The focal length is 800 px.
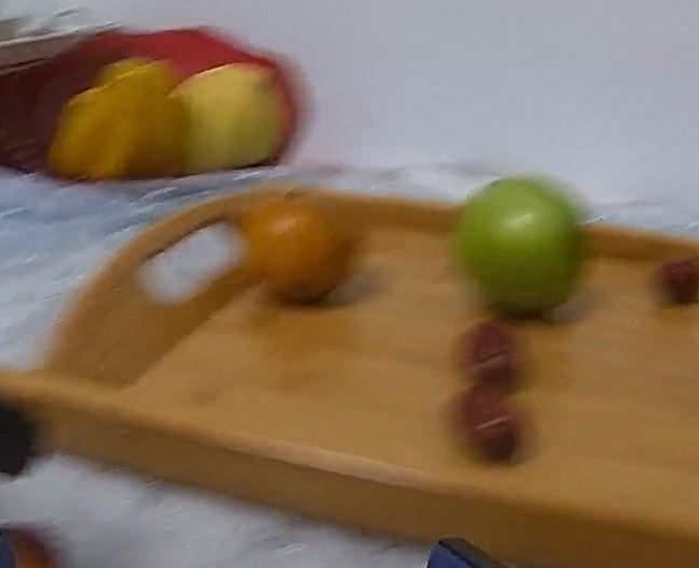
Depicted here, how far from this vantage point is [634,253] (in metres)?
0.415

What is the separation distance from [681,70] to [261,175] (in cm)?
40.3

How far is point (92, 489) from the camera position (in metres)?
0.242

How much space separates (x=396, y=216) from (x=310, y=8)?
371 millimetres

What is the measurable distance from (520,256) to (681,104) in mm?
439

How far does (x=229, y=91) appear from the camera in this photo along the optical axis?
1.700ft

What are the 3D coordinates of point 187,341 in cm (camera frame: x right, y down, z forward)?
(-6.5, 2.3, 31.9)

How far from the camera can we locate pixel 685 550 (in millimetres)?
188

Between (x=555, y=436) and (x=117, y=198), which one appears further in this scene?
(x=117, y=198)

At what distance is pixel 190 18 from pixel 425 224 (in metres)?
0.453

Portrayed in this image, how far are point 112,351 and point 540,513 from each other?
0.549 ft

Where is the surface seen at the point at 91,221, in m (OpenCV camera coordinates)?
(-0.161, -0.041, 0.484)

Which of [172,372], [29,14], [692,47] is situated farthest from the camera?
[29,14]

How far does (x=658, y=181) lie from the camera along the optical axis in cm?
69.2

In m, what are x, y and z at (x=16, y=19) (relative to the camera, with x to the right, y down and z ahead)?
(-0.274, -0.231, 0.614)

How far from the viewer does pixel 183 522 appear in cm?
23.1

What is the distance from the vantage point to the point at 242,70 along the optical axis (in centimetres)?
52.8

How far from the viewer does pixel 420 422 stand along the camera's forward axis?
269 millimetres

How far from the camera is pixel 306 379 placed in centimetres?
29.4

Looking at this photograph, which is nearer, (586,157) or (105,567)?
(105,567)

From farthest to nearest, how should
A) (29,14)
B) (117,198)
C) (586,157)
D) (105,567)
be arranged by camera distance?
1. (29,14)
2. (586,157)
3. (117,198)
4. (105,567)

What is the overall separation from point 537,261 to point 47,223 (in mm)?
306

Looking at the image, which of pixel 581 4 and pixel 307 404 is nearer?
pixel 307 404
